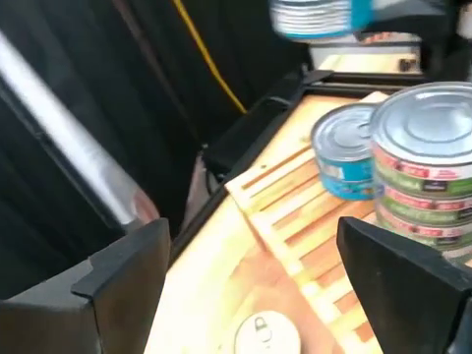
Query: How far left or right of the fingertips is the blue tin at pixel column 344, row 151? (Unit: m) Answer in a sentence.
Result: To line the gripper up with the blue tin, it needs to move 0.10 meters to the right.
Query: how far is the blue tin in front of gripper along the direction its pointing
(Unit: m) Answer in a sentence.
Result: Along the gripper's pointing direction, the blue tin lies ahead of the fingertips by 0.19 meters.
